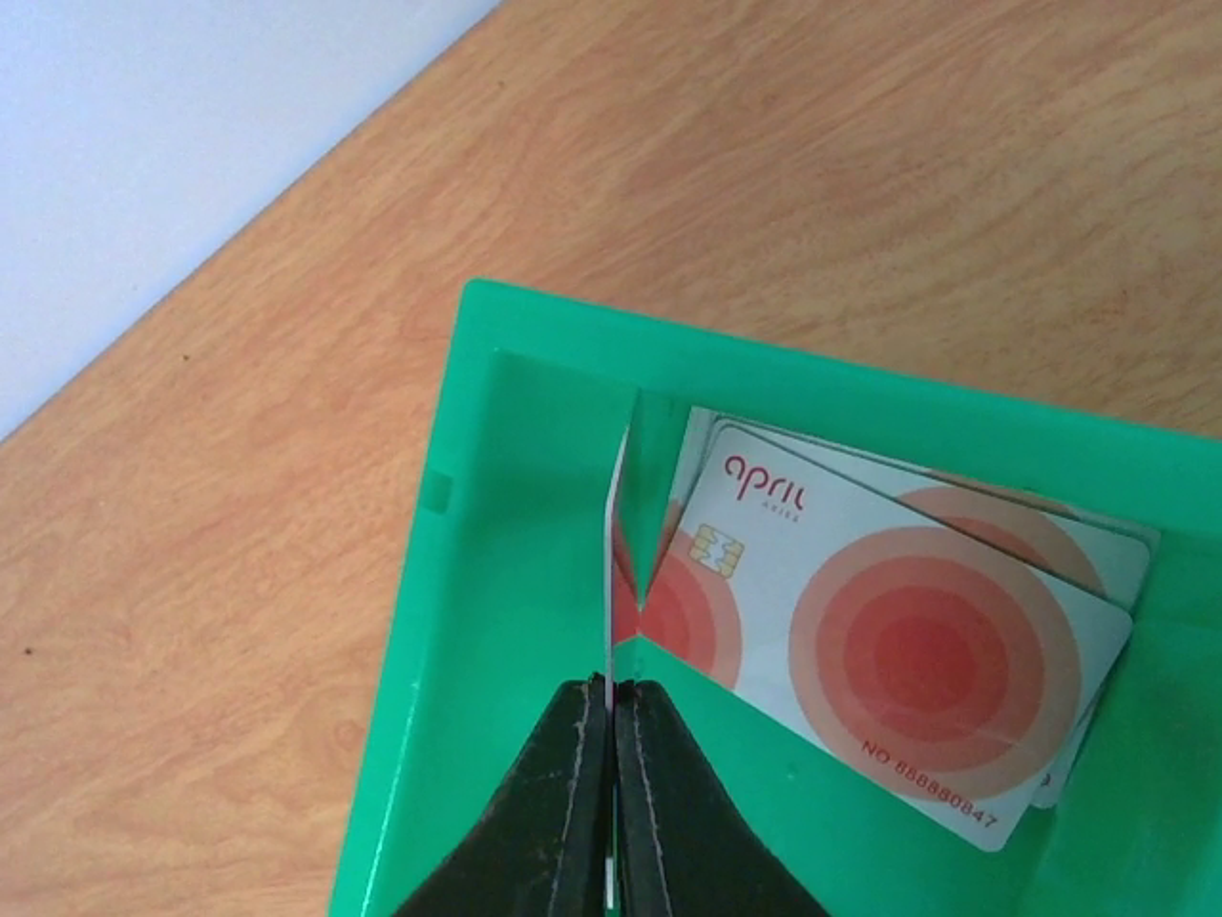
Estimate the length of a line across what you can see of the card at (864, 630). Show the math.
Physical span ≈ 5.3 cm
Opposite edges: (804, 735), (931, 518)
Span in the image = √((931 - 804)² + (735 - 518)²) = 251 px
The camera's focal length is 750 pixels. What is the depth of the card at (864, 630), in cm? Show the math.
Distance = focal length · physical span / span in the image = 750 · 5.3 / 251 = 15.8 cm
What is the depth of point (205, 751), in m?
0.276
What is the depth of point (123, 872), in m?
0.302
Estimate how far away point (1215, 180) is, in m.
0.136
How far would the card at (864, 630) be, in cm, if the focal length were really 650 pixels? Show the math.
Distance = focal length · physical span / span in the image = 650 · 5.3 / 251 = 13.7 cm
